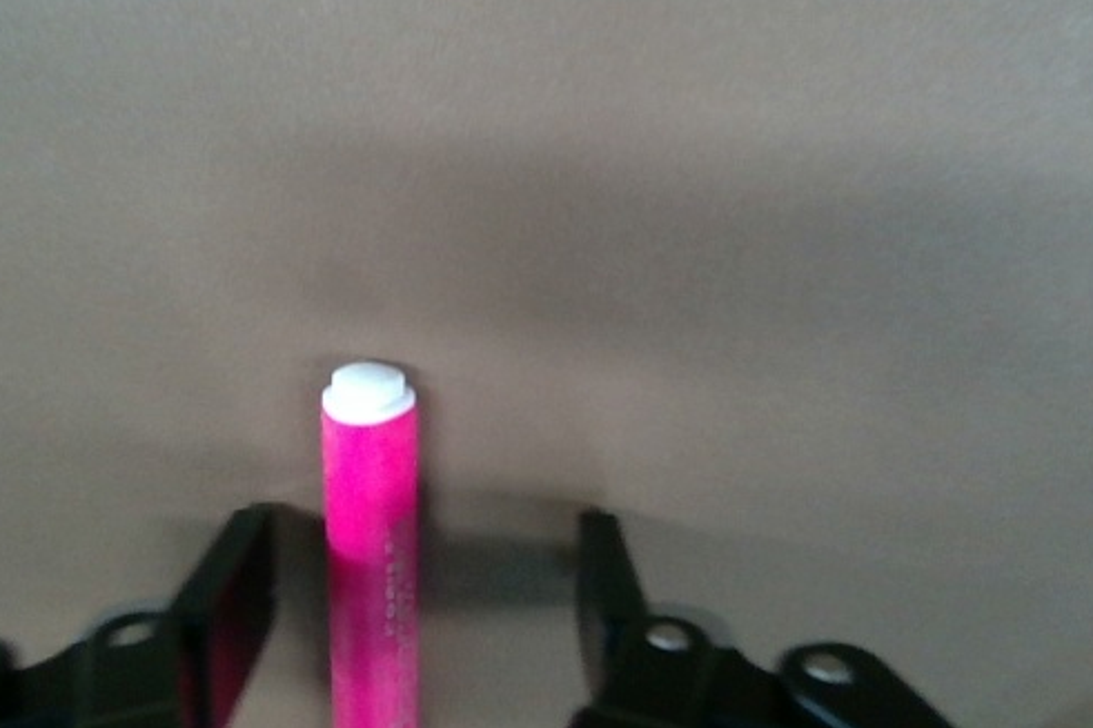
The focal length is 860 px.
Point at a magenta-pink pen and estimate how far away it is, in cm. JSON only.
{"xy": [368, 555], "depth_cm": 14.3}
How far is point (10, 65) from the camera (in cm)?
13.8
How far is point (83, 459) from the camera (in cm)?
15.3
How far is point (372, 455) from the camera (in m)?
0.14
